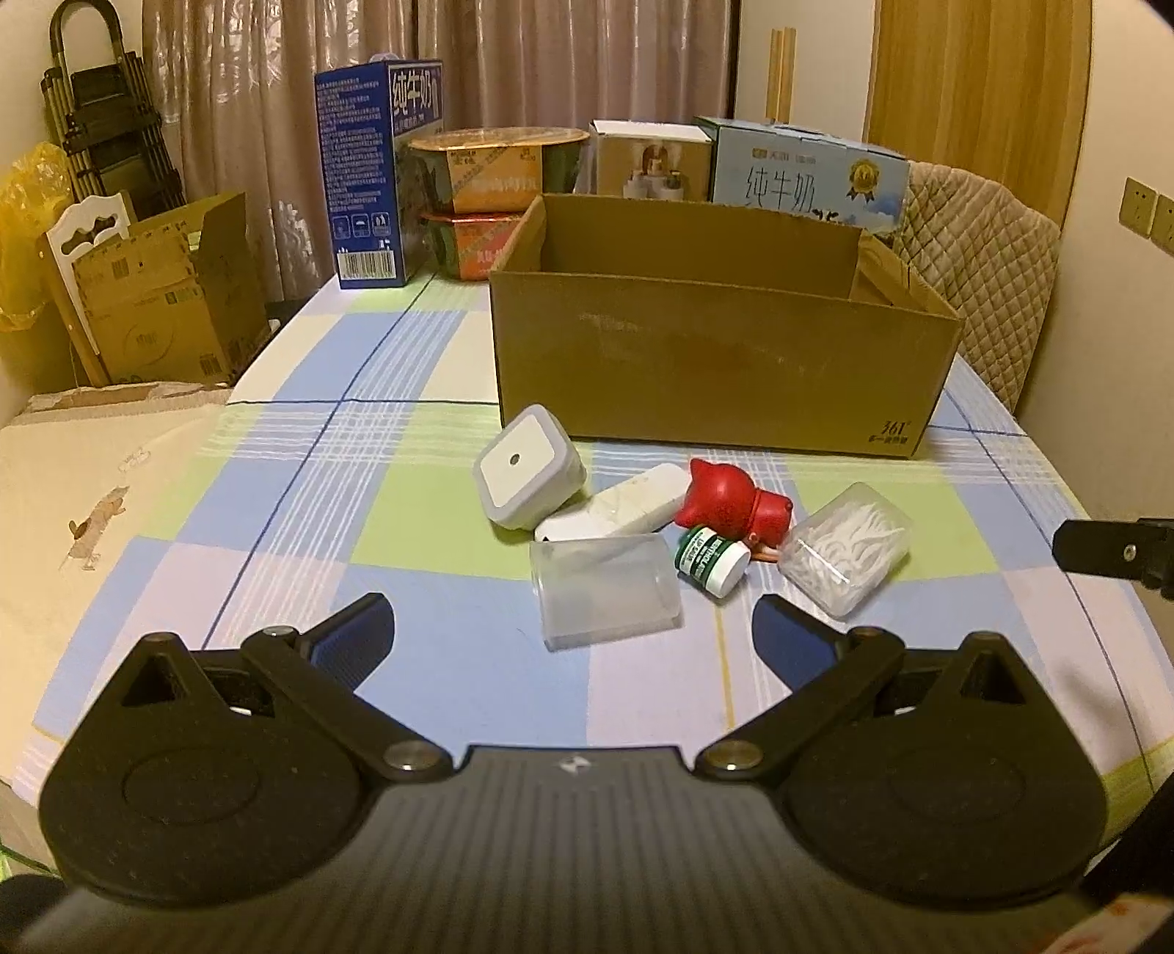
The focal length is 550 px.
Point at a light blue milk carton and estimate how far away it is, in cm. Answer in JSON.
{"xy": [808, 180], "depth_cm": 54.7}
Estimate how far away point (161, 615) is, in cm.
26.0
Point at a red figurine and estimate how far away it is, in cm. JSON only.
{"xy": [731, 503], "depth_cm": 30.6}
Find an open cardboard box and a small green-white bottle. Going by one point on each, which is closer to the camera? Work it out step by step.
Open cardboard box: pixel (720, 360), depth ≈ 34.6 cm
Small green-white bottle: pixel (709, 562), depth ≈ 28.2 cm
Compare the depths: 28.2 < 34.6
Closer to the camera: small green-white bottle
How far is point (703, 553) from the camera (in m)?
0.28
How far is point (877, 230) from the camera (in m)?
0.59
